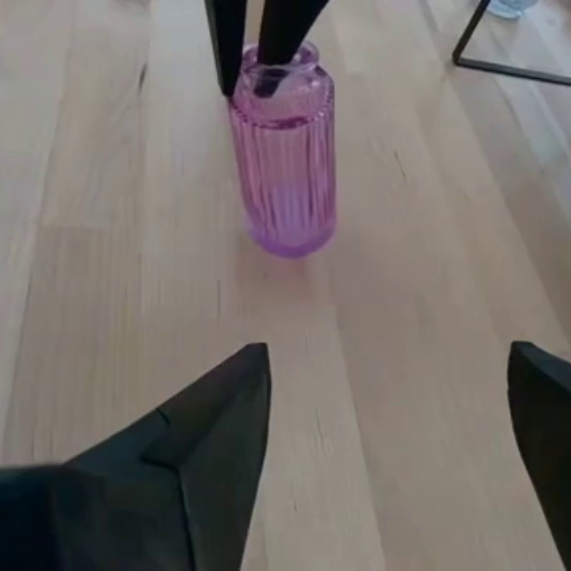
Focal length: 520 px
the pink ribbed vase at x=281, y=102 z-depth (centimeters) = 20
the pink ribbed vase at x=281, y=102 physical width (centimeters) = 4
